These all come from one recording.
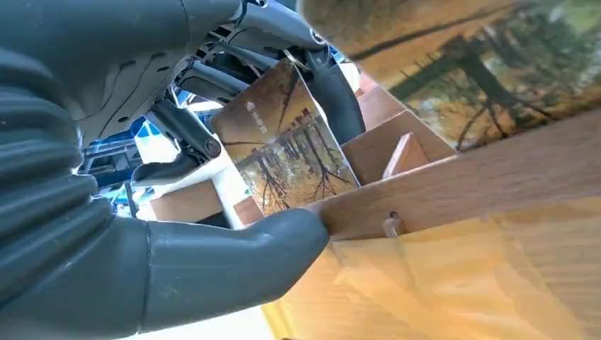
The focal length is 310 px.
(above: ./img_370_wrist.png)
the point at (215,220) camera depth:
38.6 inches
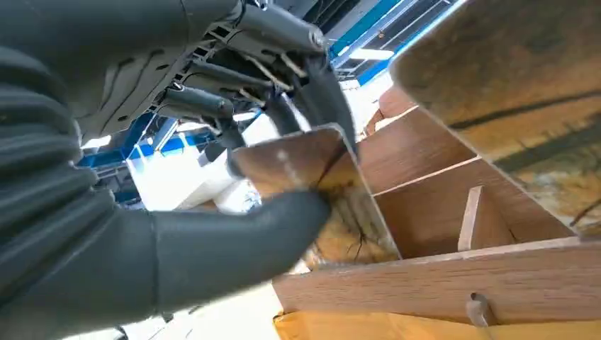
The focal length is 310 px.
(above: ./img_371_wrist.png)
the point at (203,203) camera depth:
37.8 inches
